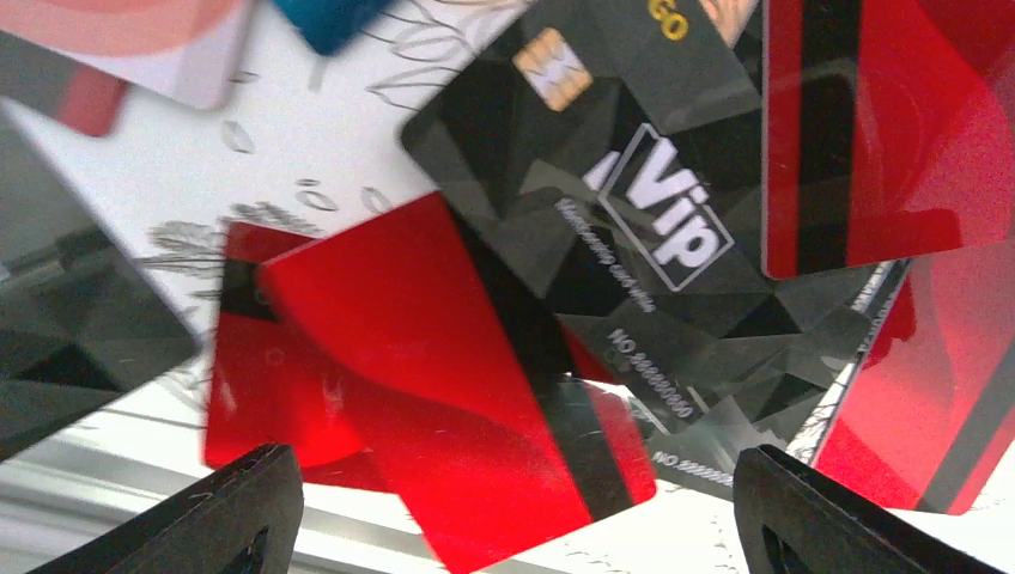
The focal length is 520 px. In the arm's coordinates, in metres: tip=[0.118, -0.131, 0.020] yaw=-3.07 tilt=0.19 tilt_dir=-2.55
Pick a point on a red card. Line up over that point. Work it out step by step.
Red card: pixel (454, 370)
Going straight down, the gripper lands at: (507, 423)
Error right in the image: about -0.010 m
Error up in the image: about 0.014 m
Image right, in the arm's axes = (cos(yaw), sin(yaw)) = (cos(-3.07), sin(-3.07)) = (-0.997, -0.072)
Image up, in the arm's axes = (-sin(yaw), cos(yaw)) = (0.072, -0.997)
Move = error right * image right + error up * image up = -0.010 * (-0.997, -0.072) + 0.014 * (0.072, -0.997) = (0.011, -0.013) m
Target = tip + move = (0.118, -0.131) + (0.011, -0.013) = (0.129, -0.144) m
Length of the move = sqrt(0.011^2 + (-0.013)^2) = 0.017 m
Lined up before the move (within 0.02 m)? 0.017 < 0.02, so yes
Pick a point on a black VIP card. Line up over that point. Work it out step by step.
Black VIP card: pixel (646, 215)
Going straight down, the gripper lands at: (507, 423)
Error right in the image: about 0.027 m
Error up in the image: about 0.043 m
Image right, in the arm's axes = (cos(yaw), sin(yaw)) = (cos(-3.07), sin(-3.07)) = (-0.997, -0.072)
Image up, in the arm's axes = (-sin(yaw), cos(yaw)) = (0.072, -0.997)
Move = error right * image right + error up * image up = 0.027 * (-0.997, -0.072) + 0.043 * (0.072, -0.997) = (-0.024, -0.045) m
Target = tip + move = (0.118, -0.131) + (-0.024, -0.045) = (0.094, -0.176) m
Length of the move = sqrt((-0.024)^2 + (-0.045)^2) = 0.051 m
Lined up before the move (within 0.02 m)? 0.051 >= 0.02, so no
